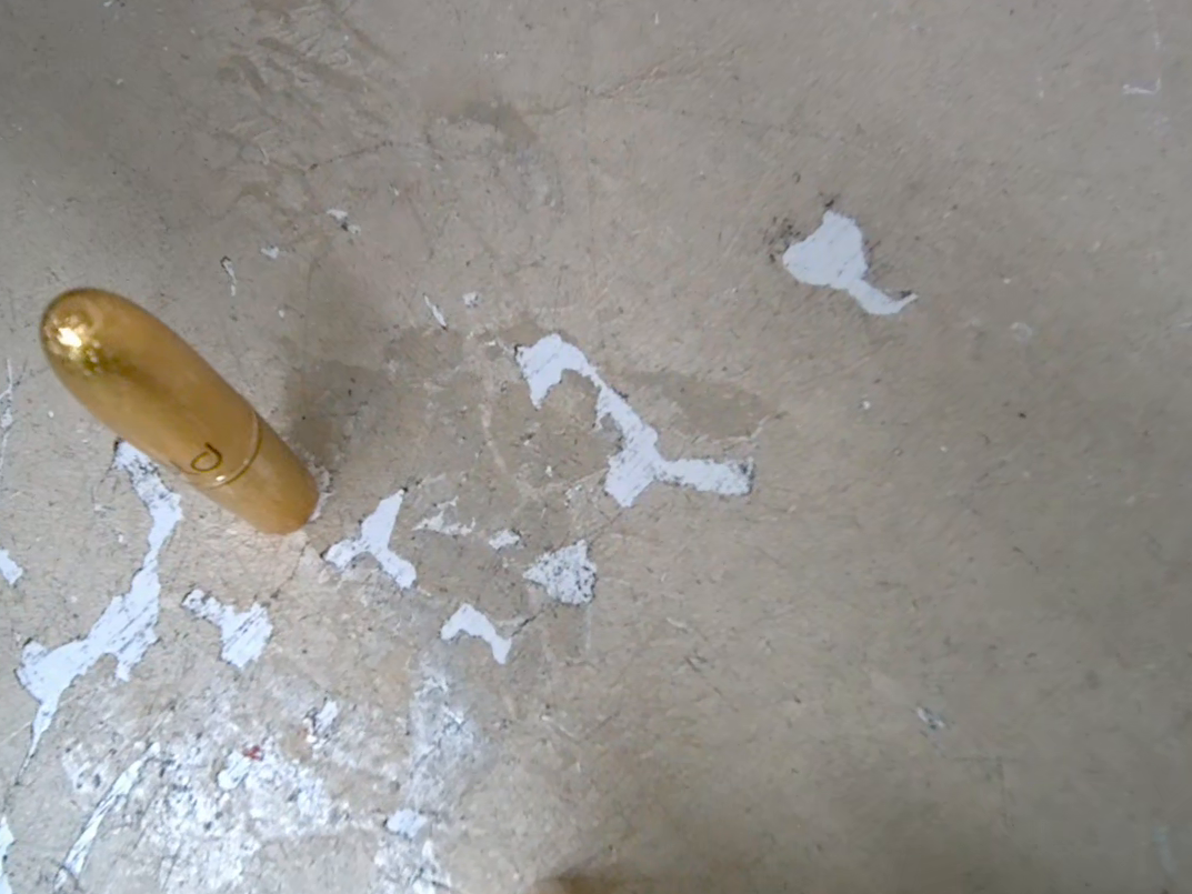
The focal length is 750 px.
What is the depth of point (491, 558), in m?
0.170
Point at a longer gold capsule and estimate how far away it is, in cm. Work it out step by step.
Position in the image: (126, 367)
Opposite edges: (145, 452), (213, 370)
Apparent size = sqrt((213 - 145)^2 + (452 - 370)^2) = 107 px
Real size ≈ 1.8 cm
Distance = focal length * real size / apparent size = 750 * 1.8 / 107 = 12.6 cm
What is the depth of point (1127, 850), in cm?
14.0
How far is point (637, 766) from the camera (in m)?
0.154
